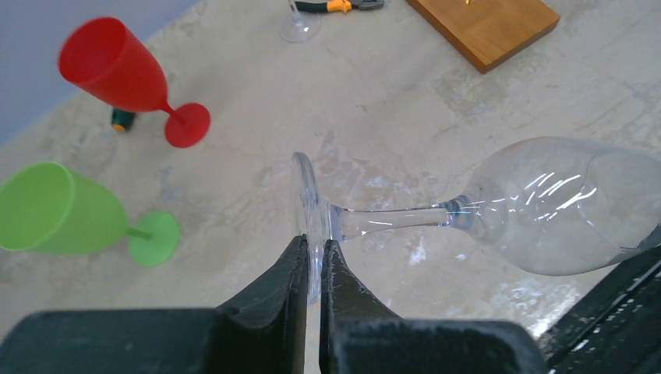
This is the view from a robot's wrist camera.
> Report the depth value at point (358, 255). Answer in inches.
16 in
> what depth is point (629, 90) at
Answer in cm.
40 cm
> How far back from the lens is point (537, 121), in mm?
412 mm
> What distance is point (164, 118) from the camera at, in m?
0.51 m
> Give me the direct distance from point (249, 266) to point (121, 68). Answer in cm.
26 cm
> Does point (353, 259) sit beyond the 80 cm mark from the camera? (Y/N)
N
